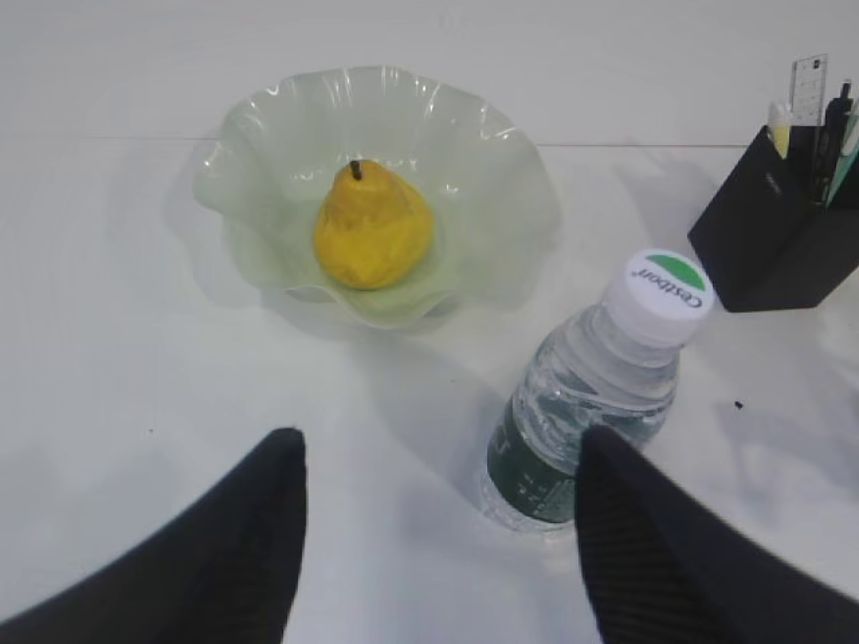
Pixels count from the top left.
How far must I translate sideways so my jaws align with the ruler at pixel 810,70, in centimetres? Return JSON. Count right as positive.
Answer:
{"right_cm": 22.5}
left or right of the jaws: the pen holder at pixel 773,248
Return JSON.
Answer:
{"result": "right"}
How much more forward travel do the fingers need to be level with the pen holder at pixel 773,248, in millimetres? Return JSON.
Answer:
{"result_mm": 295}
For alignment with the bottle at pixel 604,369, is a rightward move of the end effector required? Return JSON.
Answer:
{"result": true}
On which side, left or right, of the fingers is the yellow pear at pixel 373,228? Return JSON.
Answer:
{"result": "left"}
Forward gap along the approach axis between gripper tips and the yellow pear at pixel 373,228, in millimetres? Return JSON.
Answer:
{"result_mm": 260}
